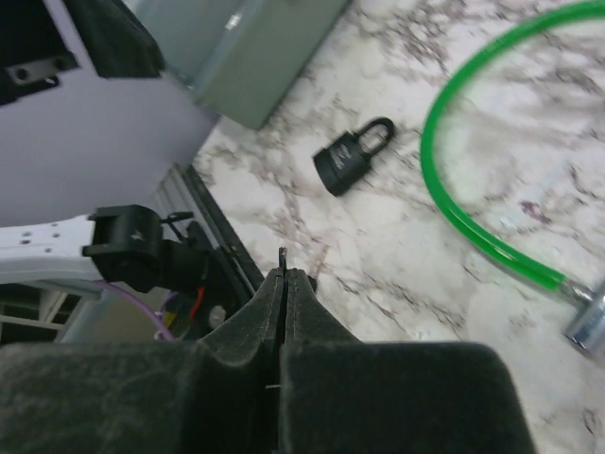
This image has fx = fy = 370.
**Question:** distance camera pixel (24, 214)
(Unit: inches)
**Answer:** about 25.2 in

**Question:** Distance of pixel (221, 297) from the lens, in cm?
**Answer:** about 46.1 cm

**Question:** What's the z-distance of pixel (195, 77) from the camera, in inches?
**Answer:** about 18.2 in

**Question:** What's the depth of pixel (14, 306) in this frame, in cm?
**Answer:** about 232.8 cm

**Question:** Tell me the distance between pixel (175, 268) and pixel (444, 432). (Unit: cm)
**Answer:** about 46.6 cm

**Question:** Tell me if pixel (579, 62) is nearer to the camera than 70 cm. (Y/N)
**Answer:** Y

